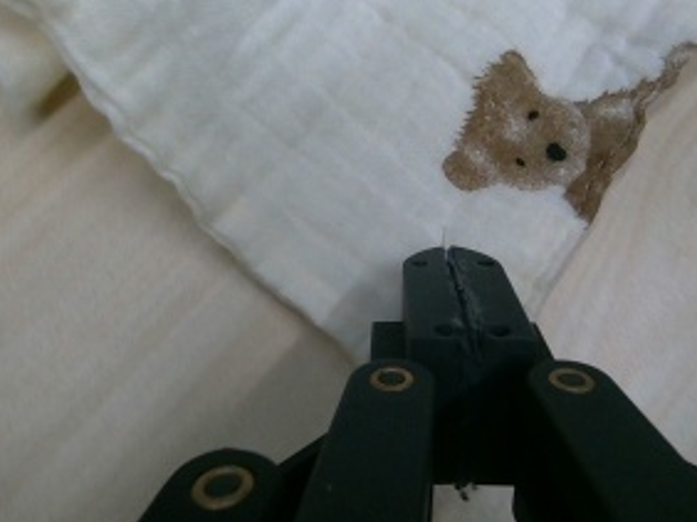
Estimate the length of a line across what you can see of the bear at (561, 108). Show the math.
Actual span ≈ 4.0 cm
Edges: (490, 66), (631, 149)
Span in pixels = sqrt((631 - 490)^2 + (149 - 66)^2) = 164 px
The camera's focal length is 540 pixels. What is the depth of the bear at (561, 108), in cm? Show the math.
Depth = focal length * actual span / span in pixels = 540 * 4.0 / 164 = 13.2 cm
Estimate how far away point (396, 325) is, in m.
0.09
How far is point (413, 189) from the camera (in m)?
0.12
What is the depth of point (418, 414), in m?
0.06
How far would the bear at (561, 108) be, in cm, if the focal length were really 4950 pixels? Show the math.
Depth = focal length * actual span / span in pixels = 4950 * 4.0 / 164 = 120.7 cm
